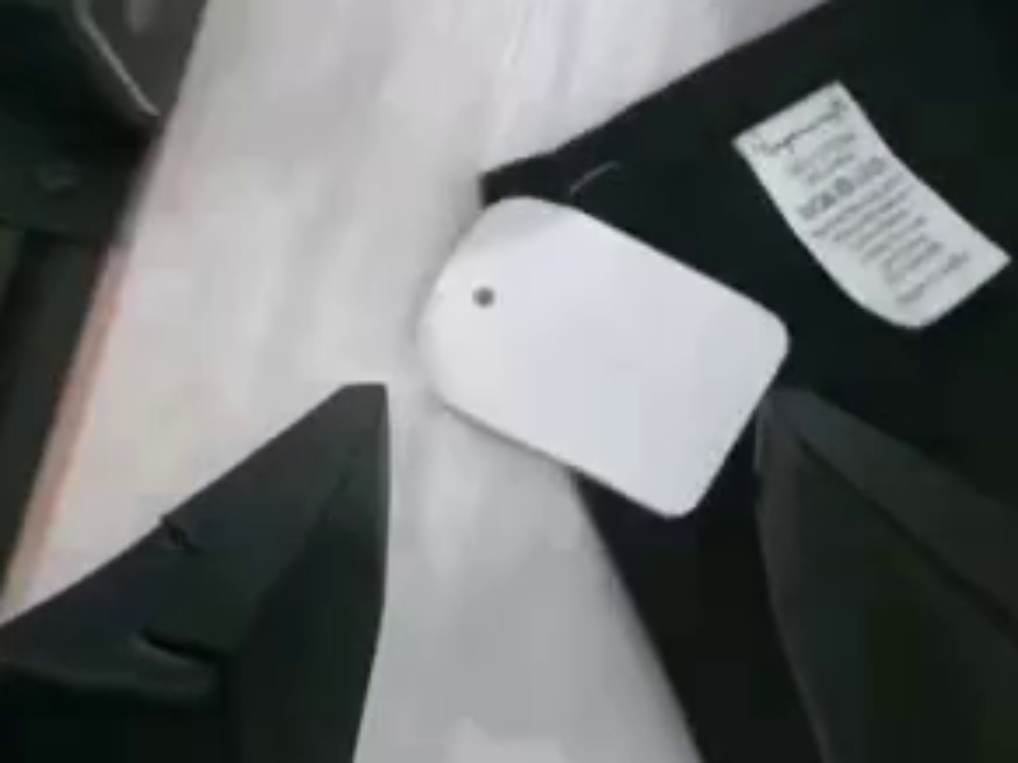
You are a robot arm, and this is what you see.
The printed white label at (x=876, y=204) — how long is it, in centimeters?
~4.6 centimetres.
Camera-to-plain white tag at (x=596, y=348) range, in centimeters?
~18.8 centimetres.
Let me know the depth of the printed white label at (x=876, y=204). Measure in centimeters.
~19.9 centimetres.
